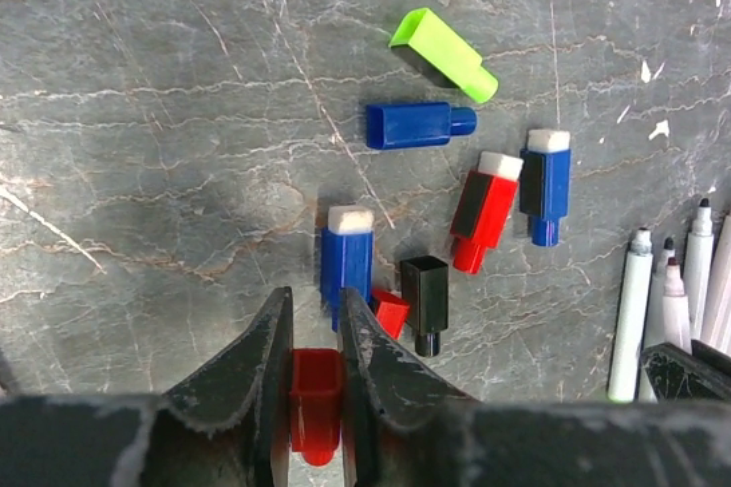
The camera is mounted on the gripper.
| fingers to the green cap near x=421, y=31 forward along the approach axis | 55mm |
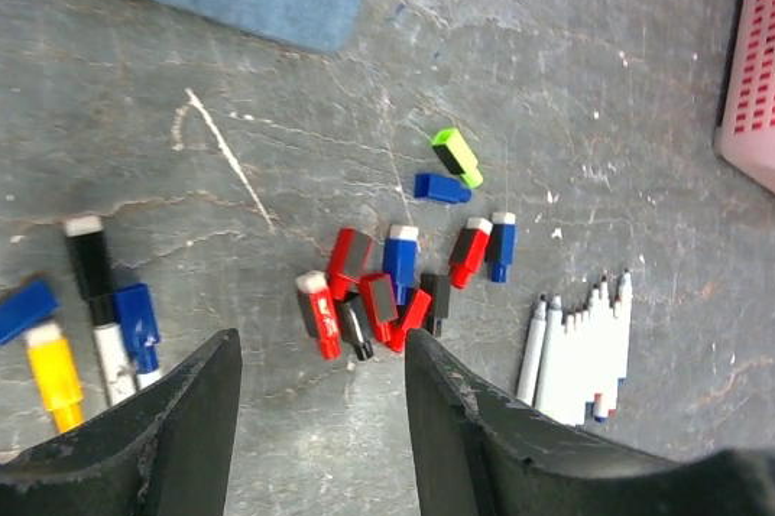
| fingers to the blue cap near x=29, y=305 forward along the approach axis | 32mm |
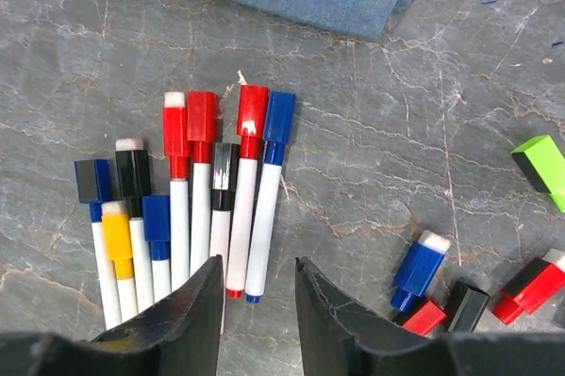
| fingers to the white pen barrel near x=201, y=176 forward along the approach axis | 53mm |
